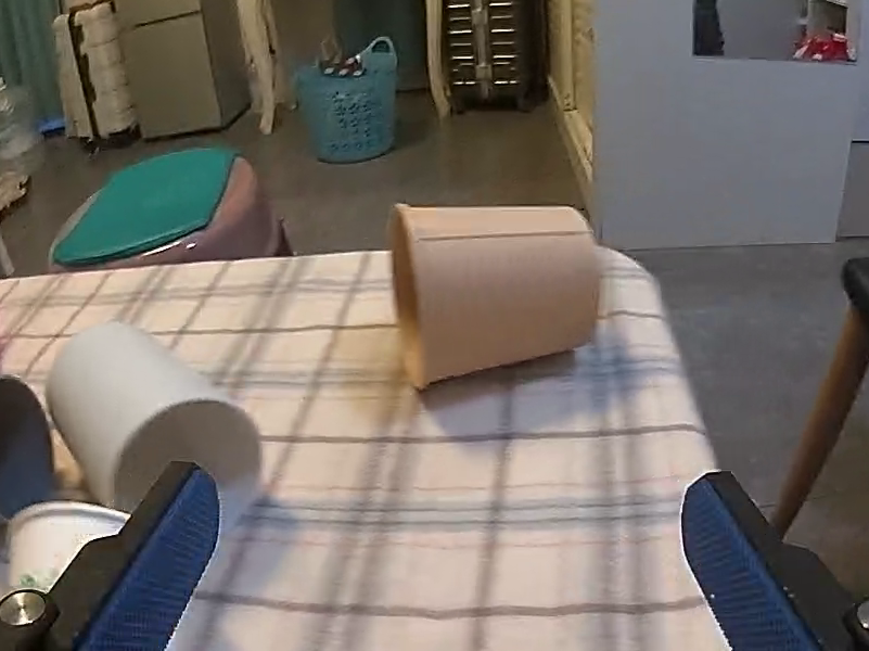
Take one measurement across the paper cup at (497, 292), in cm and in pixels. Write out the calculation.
True span ≈ 7.3 cm
Edge pixels: (491, 208), (503, 364)
Apparent span = √((503 - 491)² + (364 - 208)²) = 156 px
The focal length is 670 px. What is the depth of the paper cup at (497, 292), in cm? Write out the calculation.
Depth = focal length · true span / apparent span = 670 · 7.3 / 156 = 31.4 cm
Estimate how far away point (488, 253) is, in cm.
29.3
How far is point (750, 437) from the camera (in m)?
0.962
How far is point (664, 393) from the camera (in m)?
0.307
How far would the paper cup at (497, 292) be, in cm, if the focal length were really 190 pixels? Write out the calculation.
Depth = focal length · true span / apparent span = 190 · 7.3 / 156 = 8.9 cm
